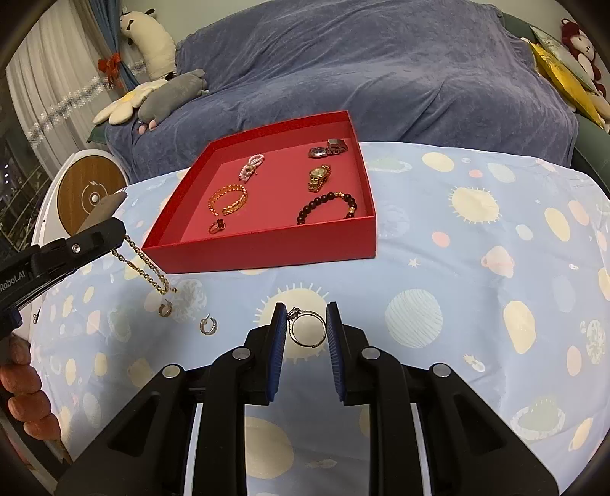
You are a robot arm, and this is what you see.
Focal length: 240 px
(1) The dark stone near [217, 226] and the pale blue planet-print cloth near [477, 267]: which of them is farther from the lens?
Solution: the dark stone
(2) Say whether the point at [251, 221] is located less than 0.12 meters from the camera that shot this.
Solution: no
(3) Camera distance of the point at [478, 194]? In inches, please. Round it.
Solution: 9 inches
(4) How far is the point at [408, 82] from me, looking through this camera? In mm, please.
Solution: 556 millimeters
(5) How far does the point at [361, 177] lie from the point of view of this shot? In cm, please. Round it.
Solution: 25 centimeters
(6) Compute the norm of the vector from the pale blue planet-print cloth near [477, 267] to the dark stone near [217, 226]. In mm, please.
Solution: 281 millimeters
